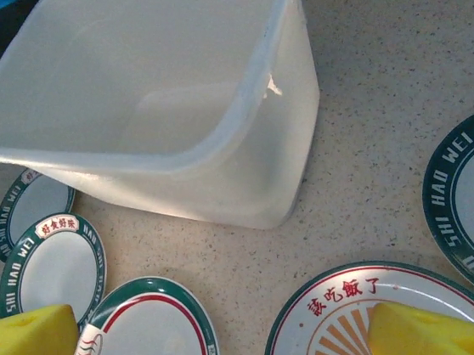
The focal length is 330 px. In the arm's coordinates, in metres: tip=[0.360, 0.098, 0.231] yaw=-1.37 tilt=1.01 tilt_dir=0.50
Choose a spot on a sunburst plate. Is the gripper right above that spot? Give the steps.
Sunburst plate: at (352, 338)
Going straight down, the gripper lands at: (338, 352)
Error right in the picture: about 0.012 m
Error up in the picture: about 0.010 m
Picture right, in the arm's axes = (cos(yaw), sin(yaw)) = (cos(-1.37), sin(-1.37)) = (0.199, -0.980)
Picture up, in the arm's axes = (-sin(yaw), cos(yaw)) = (0.980, 0.199)
Move = error right * picture right + error up * picture up = 0.012 * (0.199, -0.980) + 0.010 * (0.980, 0.199) = (0.012, -0.010) m
Goal = tip + move = (0.360, 0.098) + (0.012, -0.010) = (0.372, 0.088) m
Distance to move = sqrt(0.012^2 + (-0.010)^2) = 0.016 m
Lined up (within 0.02 m)? 0.016 < 0.02, so yes
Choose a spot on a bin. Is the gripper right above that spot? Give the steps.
Bin: at (156, 100)
Going straight down, the gripper lands at: (338, 352)
Error right in the picture: about -0.191 m
Error up in the picture: about 0.334 m
Picture right, in the arm's axes = (cos(yaw), sin(yaw)) = (cos(-1.37), sin(-1.37)) = (0.199, -0.980)
Picture up, in the arm's axes = (-sin(yaw), cos(yaw)) = (0.980, 0.199)
Move = error right * picture right + error up * picture up = -0.191 * (0.199, -0.980) + 0.334 * (0.980, 0.199) = (0.289, 0.254) m
Goal = tip + move = (0.360, 0.098) + (0.289, 0.254) = (0.649, 0.352) m
Distance to move = sqrt(0.289^2 + 0.254^2) = 0.385 m
Lined up (within 0.02 m)? 0.385 >= 0.02, so no
